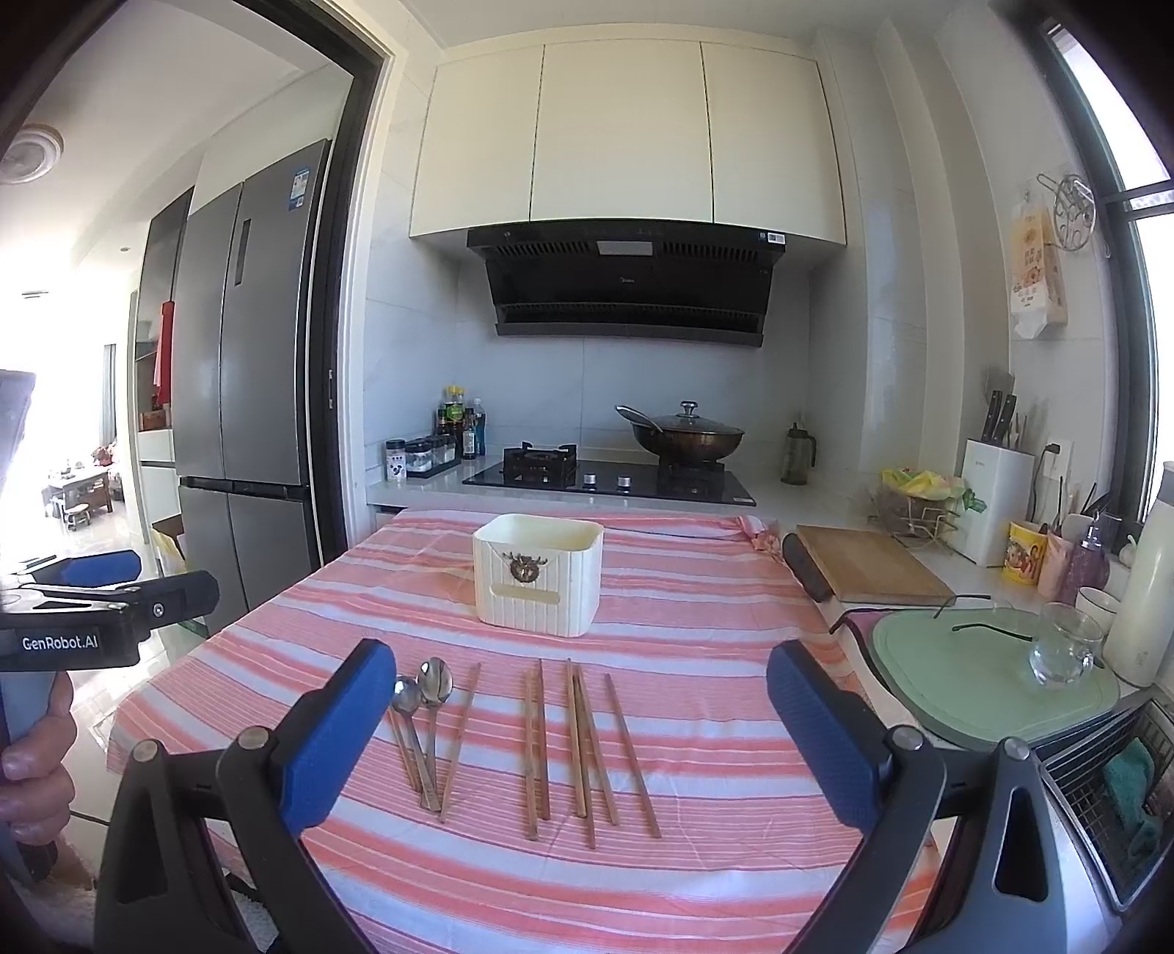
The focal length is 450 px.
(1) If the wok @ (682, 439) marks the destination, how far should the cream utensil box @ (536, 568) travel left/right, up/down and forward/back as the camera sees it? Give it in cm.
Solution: 31.4 cm to the right, 24.8 cm up, 55.0 cm forward
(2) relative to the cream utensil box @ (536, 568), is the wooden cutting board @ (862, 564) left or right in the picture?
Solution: right
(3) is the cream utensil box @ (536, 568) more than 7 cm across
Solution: yes
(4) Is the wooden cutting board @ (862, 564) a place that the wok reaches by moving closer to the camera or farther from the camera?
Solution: closer
